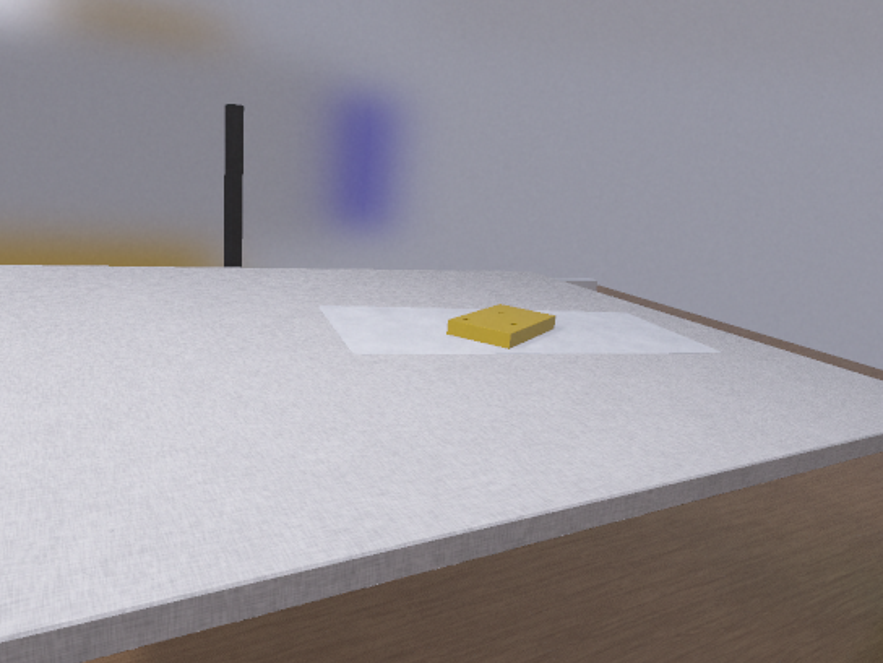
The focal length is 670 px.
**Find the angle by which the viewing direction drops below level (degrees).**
About 14°.

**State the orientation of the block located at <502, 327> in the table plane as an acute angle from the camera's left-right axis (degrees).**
About 60°.

